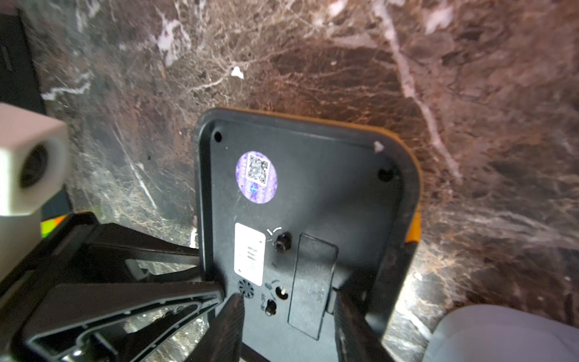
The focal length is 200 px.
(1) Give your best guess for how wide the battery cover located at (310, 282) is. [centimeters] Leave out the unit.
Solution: 2
